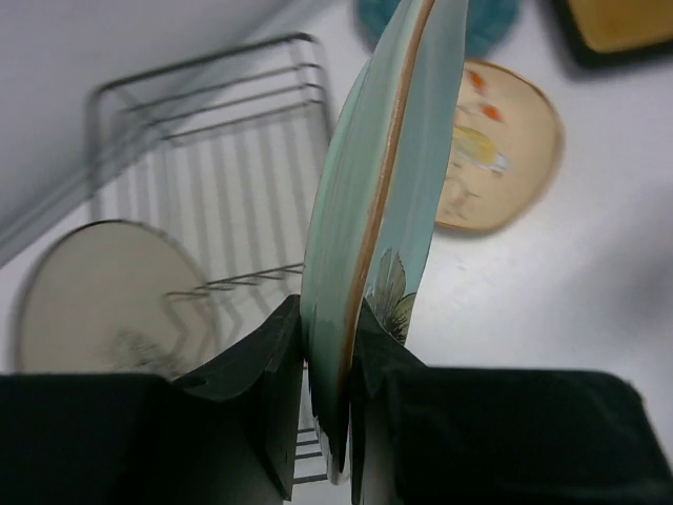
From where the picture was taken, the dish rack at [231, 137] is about 20.1 in away.
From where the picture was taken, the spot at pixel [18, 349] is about 10.5 in away.
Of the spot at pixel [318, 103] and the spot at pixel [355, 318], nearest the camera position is the spot at pixel [355, 318].
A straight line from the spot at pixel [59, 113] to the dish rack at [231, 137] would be 8.2 in long.
